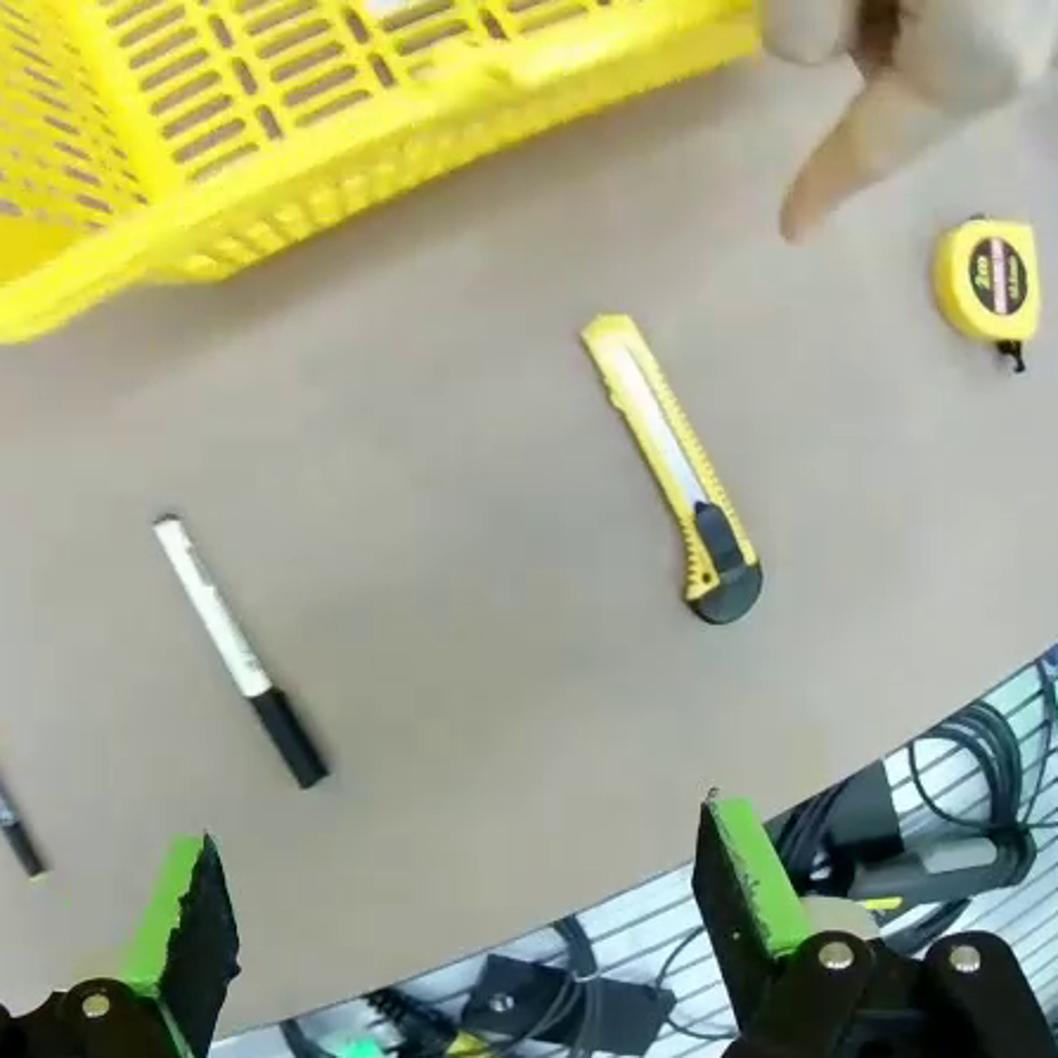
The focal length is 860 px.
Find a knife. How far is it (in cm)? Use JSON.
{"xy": [675, 469], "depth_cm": 35.8}
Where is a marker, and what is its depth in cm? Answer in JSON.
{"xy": [237, 652], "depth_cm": 37.0}
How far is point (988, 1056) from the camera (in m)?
0.065
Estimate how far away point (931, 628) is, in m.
0.376
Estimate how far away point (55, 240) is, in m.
0.230
